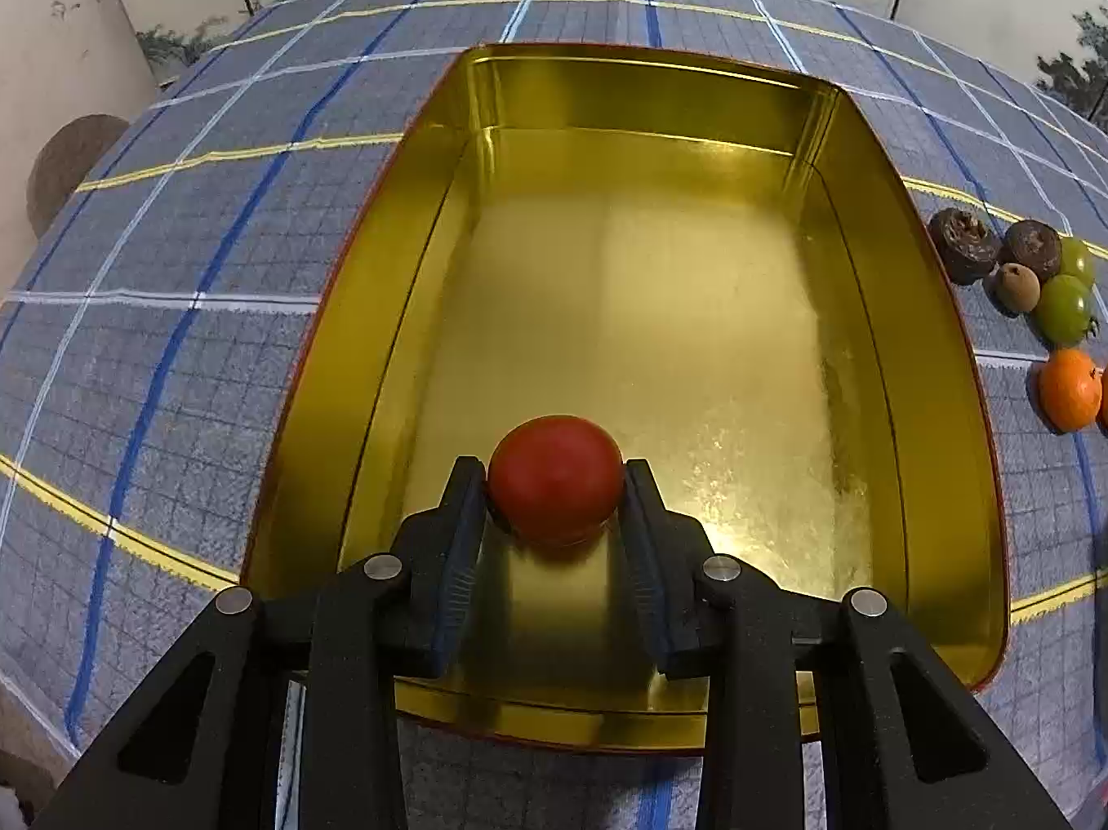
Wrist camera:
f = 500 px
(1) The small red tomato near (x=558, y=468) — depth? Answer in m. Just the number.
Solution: 0.104
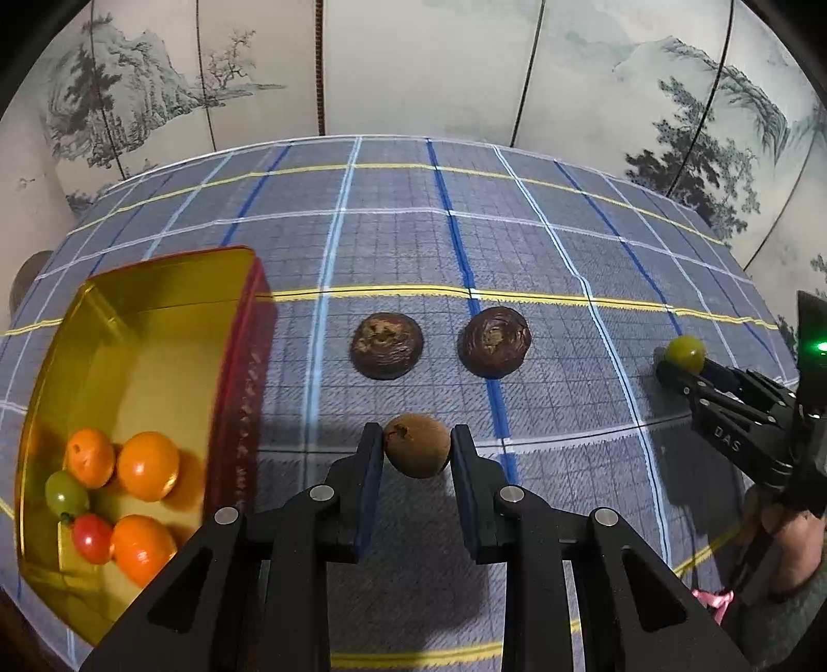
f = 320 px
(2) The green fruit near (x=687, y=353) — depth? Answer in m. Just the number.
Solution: 0.171
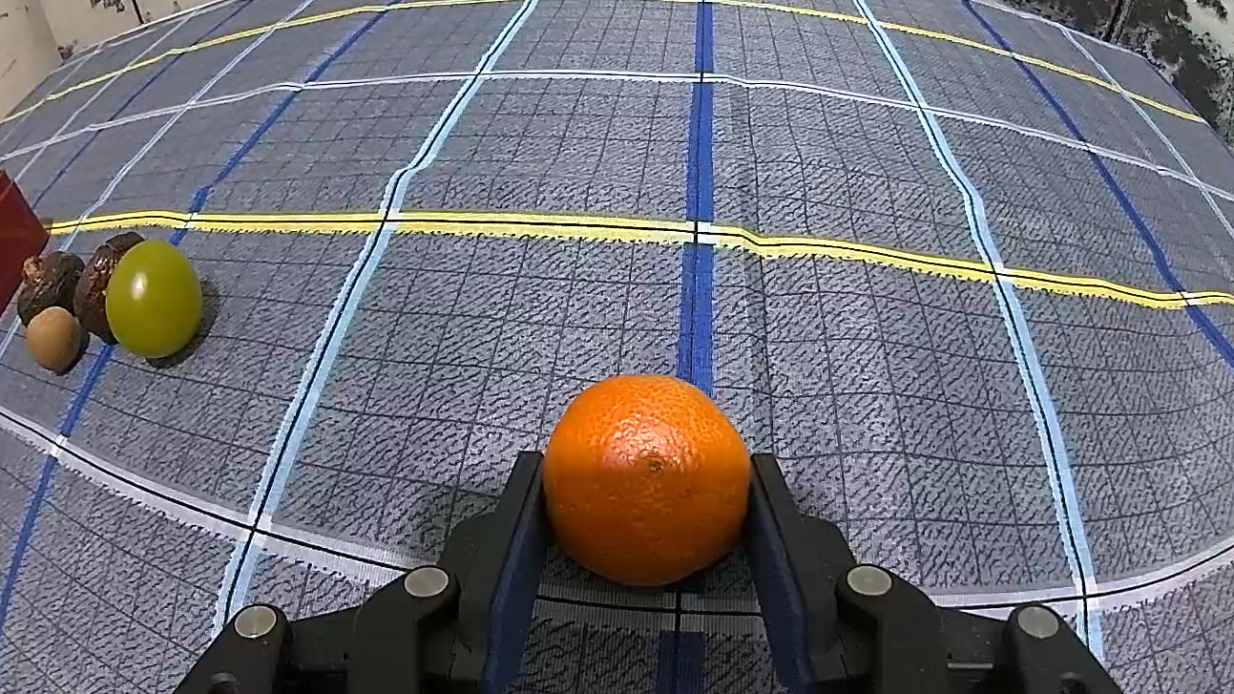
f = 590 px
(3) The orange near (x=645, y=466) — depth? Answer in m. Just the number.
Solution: 0.096
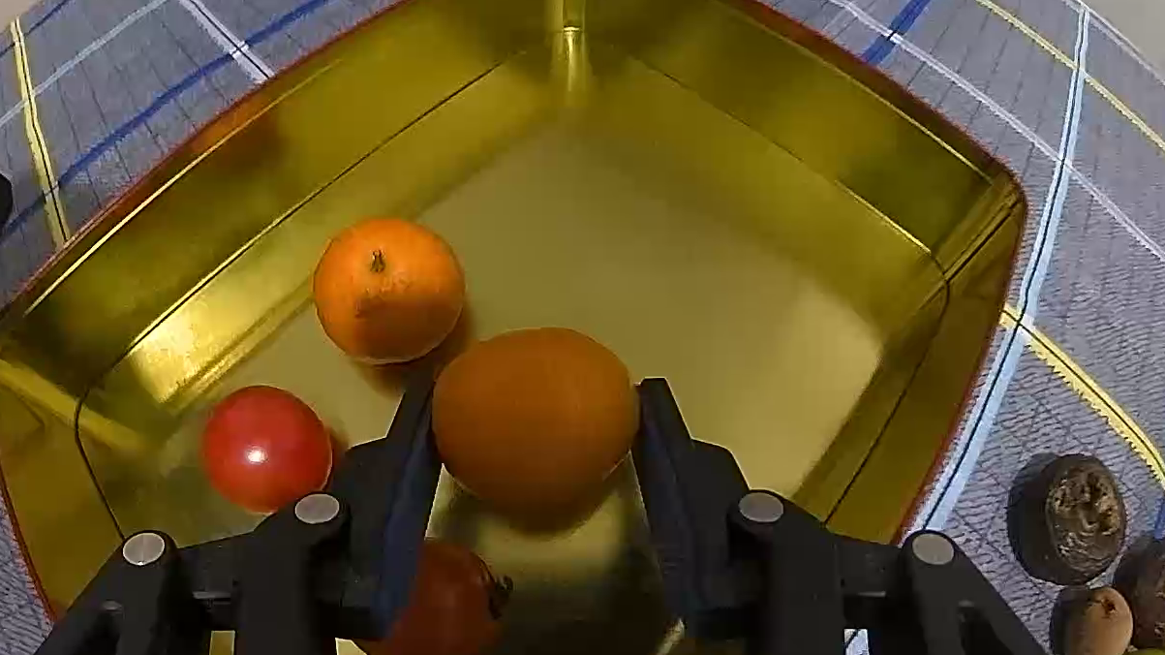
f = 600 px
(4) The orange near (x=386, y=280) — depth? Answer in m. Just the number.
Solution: 0.135
